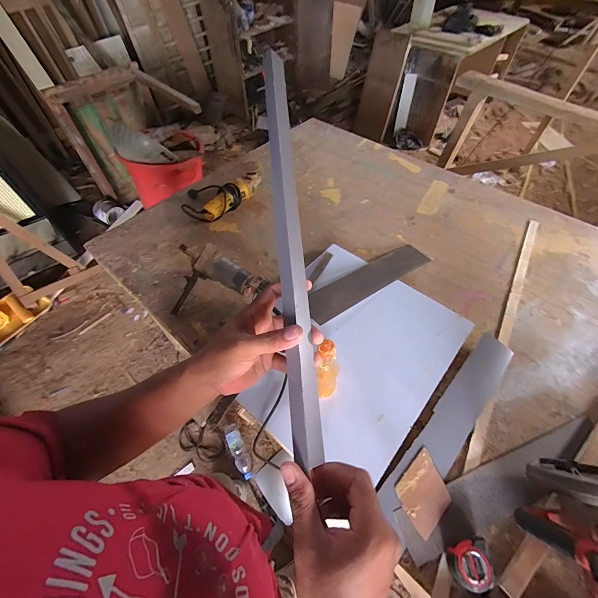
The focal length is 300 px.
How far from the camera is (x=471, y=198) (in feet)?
3.65

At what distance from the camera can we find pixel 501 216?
1047 millimetres

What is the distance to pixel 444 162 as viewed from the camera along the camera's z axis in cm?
214.2

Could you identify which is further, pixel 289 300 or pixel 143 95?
pixel 143 95

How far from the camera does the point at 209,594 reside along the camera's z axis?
27.7 centimetres

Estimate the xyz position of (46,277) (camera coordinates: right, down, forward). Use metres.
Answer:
(-1.657, -0.140, 1.952)

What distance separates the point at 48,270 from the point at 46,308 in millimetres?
300

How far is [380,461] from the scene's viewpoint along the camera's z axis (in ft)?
1.96

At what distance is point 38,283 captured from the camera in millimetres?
1957

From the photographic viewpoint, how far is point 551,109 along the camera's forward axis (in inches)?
65.66

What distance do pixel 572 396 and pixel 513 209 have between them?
0.67 m

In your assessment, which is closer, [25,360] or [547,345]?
[547,345]

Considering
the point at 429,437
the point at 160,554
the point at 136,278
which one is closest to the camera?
the point at 160,554

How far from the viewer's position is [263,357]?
363 mm

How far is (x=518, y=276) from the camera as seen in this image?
893mm

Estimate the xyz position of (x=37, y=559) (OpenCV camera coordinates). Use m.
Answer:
(-0.169, 0.168, 0.192)

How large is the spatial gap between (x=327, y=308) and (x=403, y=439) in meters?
0.35

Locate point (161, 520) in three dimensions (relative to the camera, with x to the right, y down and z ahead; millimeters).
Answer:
(-141, 227, 305)

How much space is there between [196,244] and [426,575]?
1003mm

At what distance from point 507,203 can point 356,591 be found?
4.086 ft

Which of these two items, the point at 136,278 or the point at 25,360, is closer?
the point at 136,278

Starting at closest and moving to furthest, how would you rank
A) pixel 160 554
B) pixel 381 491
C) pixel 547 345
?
pixel 160 554 < pixel 381 491 < pixel 547 345

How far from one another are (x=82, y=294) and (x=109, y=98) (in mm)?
1300
